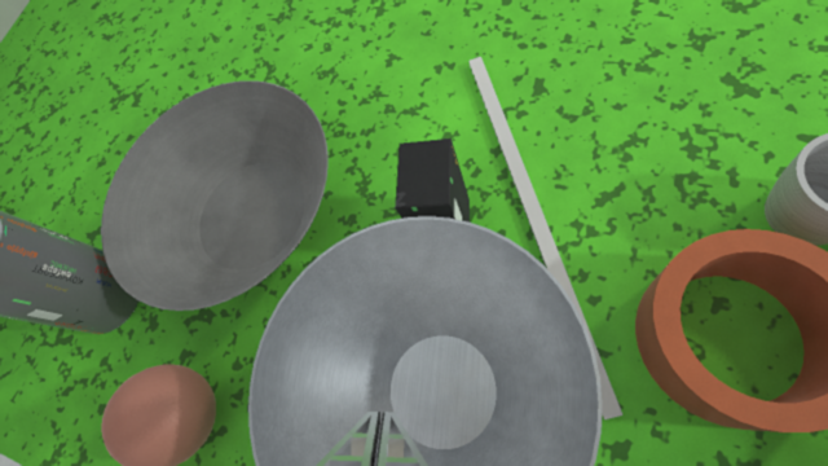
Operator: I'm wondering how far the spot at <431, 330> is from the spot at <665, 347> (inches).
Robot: ~5.5 inches.
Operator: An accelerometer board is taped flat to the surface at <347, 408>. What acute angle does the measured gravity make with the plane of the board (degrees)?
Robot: ~35°.
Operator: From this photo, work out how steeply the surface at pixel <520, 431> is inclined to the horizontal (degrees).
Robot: ~55°.
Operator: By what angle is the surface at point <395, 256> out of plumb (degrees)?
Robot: ~27°.
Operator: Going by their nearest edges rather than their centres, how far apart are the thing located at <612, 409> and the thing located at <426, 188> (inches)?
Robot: ~1.4 inches.
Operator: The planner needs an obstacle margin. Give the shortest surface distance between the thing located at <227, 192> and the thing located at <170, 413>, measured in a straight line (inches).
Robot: ~1.5 inches.
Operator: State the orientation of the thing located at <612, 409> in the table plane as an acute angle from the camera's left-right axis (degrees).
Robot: ~77°.
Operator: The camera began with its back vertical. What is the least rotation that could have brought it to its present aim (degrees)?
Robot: ~64°.
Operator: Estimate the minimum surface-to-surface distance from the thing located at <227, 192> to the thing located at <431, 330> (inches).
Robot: ~1.7 inches.
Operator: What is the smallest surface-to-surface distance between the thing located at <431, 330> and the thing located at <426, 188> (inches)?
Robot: ~0.3 inches.
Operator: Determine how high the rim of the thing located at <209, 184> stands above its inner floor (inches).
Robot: ~2.1 inches.
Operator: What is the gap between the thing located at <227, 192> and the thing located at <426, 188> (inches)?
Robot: ~2.4 inches.
